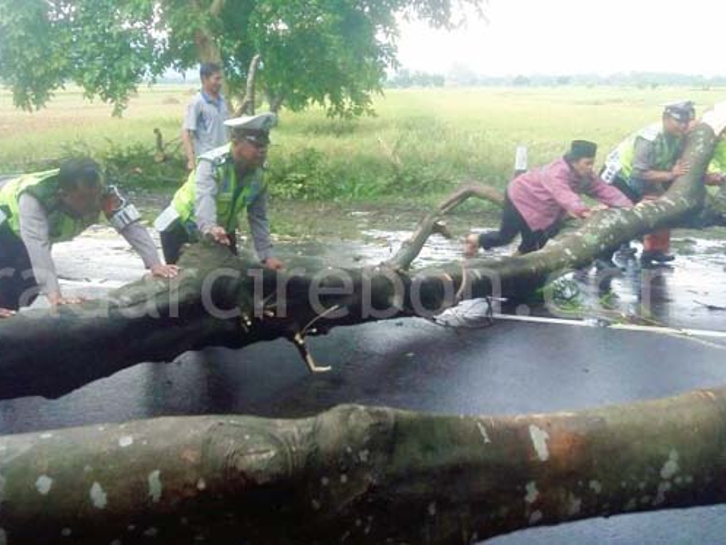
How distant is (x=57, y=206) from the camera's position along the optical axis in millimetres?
4730

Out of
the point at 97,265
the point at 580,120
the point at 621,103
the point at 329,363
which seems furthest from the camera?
the point at 621,103

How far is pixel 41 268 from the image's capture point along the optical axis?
4557 millimetres

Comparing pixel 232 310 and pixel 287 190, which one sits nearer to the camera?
pixel 232 310

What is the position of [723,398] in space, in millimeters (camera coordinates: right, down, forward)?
(1027, 358, 2636)

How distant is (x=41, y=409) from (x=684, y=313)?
4.81 meters

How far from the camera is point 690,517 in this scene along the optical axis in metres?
3.59

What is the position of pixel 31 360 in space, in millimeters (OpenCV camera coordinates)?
(-1358, 359, 3625)

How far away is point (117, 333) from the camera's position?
155 inches

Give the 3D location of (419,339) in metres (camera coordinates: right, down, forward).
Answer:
(0.39, 0.46, 6.24)

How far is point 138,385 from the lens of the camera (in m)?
5.20

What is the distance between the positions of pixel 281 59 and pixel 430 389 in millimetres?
10505

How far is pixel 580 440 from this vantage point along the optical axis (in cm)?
243

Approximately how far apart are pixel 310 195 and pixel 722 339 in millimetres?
8317

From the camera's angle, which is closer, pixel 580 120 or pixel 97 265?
pixel 97 265

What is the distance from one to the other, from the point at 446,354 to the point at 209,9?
32.5 ft

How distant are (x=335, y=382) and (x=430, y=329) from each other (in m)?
1.48

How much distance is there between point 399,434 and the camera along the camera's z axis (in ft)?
7.26

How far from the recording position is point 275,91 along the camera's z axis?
1568 centimetres

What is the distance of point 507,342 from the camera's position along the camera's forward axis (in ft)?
20.4

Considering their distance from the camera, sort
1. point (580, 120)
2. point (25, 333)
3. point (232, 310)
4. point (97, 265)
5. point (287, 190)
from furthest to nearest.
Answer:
point (580, 120) → point (287, 190) → point (97, 265) → point (232, 310) → point (25, 333)

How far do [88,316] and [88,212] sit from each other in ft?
3.66

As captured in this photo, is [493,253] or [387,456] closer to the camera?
[387,456]
